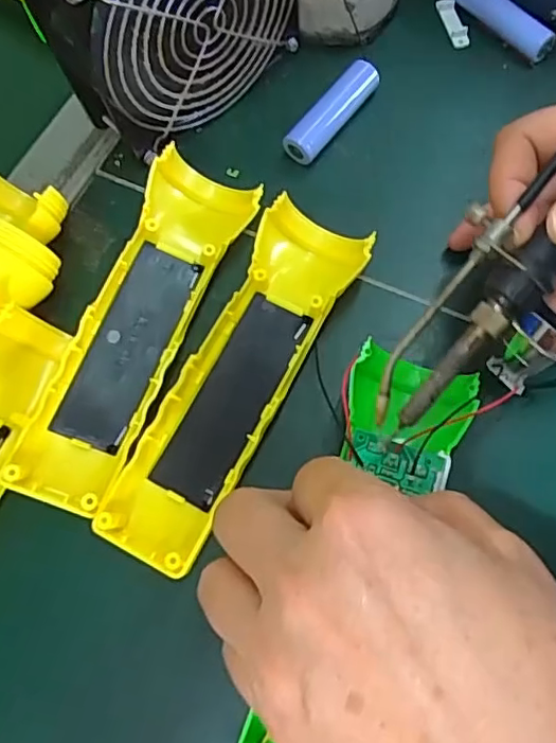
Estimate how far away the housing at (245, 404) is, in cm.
26.9
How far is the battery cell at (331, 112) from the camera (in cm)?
32.9
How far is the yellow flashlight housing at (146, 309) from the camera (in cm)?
27.5
